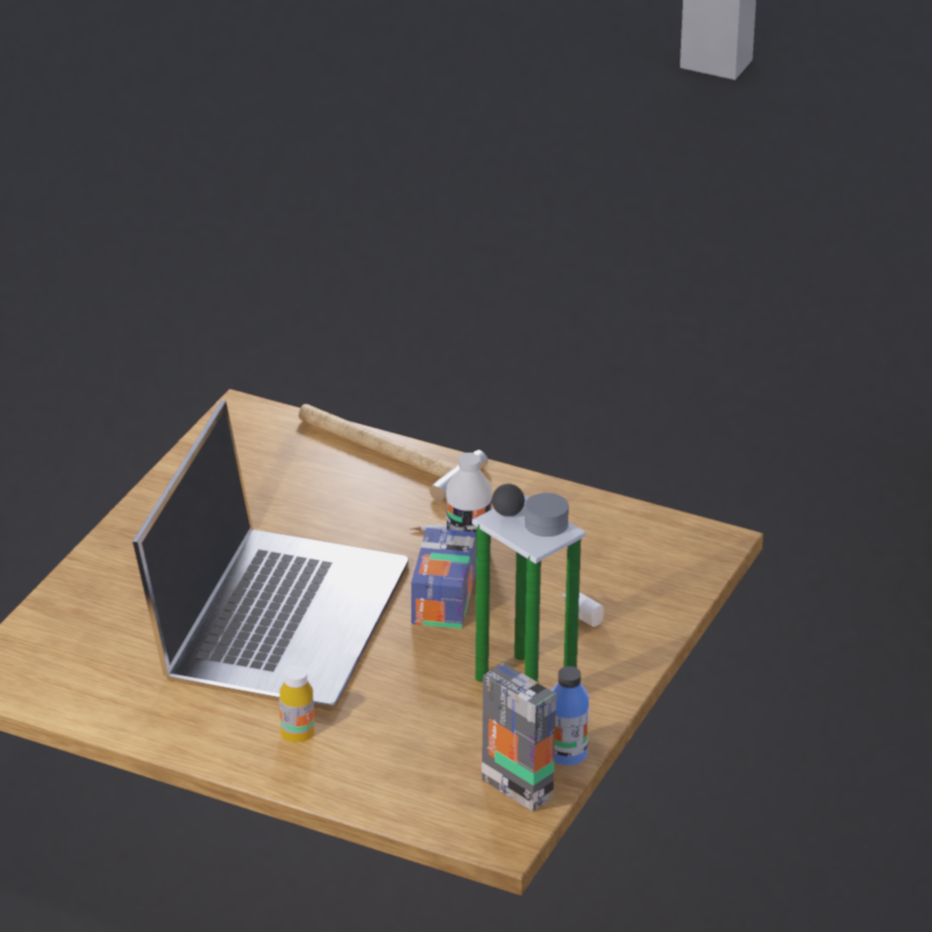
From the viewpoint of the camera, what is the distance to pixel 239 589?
16.002 feet

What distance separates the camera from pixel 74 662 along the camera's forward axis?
475.9 centimetres

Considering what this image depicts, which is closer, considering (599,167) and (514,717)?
(514,717)

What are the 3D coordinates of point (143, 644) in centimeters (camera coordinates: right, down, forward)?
(-44.0, 24.3, 479.3)

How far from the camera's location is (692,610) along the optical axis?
486.7 cm

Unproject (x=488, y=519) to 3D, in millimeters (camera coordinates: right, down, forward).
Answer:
(30, 70, 4593)

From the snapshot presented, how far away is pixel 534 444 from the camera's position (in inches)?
255.72

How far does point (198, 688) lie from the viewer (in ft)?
15.464

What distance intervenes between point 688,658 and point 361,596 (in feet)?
3.999

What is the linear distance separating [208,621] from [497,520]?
1.561 feet

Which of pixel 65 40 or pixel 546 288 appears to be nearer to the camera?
pixel 546 288

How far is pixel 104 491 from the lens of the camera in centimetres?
635.6

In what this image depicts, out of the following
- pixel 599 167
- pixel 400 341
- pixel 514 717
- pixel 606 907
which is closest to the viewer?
pixel 514 717

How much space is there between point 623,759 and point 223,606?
3.622 feet

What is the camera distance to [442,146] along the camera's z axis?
7426 millimetres

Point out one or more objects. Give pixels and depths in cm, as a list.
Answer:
- laptop (252, 585): 488.5 cm
- charger (589, 610): 481.8 cm

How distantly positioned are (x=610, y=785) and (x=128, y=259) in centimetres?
187.7

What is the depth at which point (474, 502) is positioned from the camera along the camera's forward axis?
192.45 inches
